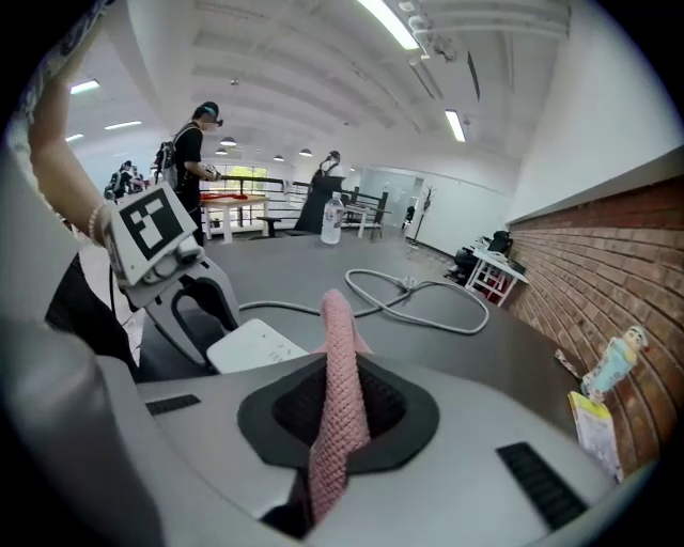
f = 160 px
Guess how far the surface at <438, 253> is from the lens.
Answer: Approximately 461.0 centimetres.
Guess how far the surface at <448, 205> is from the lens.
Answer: Approximately 419.9 centimetres.
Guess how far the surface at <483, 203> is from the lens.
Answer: Approximately 344.4 centimetres.
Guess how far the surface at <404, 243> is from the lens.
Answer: Approximately 479.8 centimetres.
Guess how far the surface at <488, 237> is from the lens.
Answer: Approximately 352.5 centimetres.
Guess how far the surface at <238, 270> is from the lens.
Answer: Approximately 35.5 centimetres.
